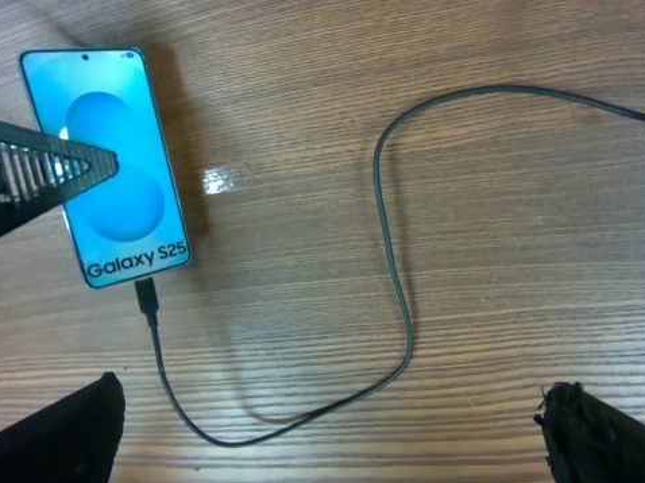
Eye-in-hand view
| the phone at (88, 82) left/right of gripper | Left |
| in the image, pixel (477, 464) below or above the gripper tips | Below |
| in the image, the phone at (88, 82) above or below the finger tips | Above |
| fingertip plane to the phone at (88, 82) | 20.8 cm |
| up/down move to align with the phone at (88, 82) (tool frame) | 4.9 cm up |
